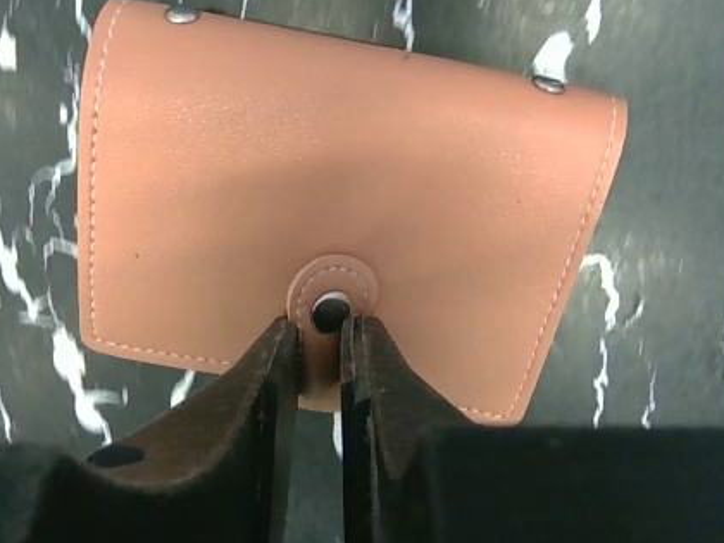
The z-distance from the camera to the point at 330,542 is 18.6 cm.
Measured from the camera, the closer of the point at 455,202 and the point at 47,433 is the point at 455,202.
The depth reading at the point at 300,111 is 12.5 cm.
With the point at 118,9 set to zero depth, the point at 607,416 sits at 4.6 cm.
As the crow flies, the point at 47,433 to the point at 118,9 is 11.7 cm.
